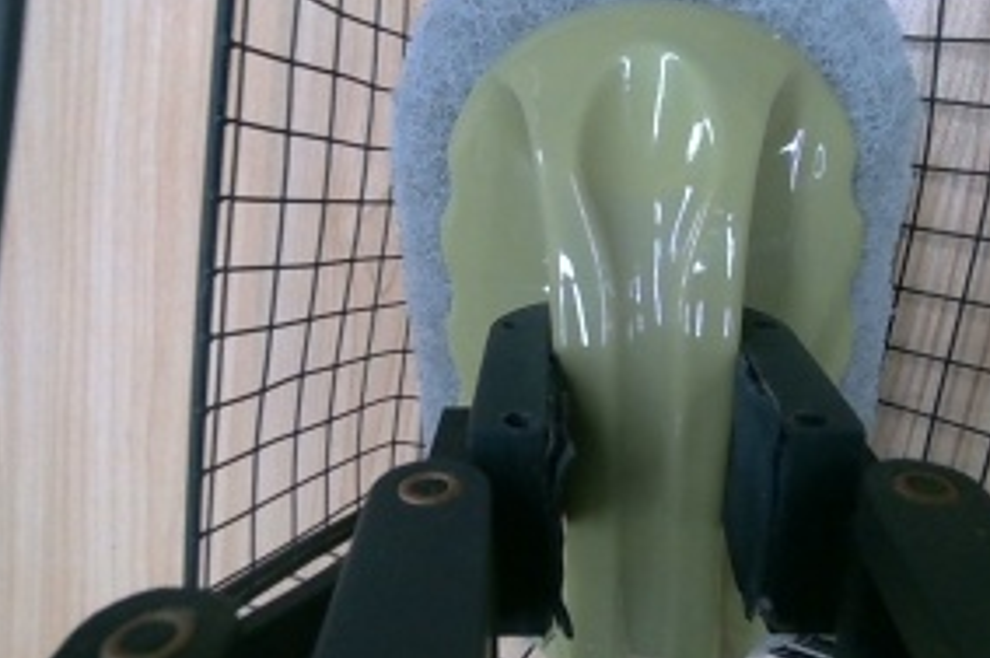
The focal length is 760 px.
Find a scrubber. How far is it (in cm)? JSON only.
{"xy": [655, 96], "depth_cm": 8.9}
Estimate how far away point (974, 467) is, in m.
0.16
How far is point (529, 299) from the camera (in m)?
0.11
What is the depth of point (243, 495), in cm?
24.6
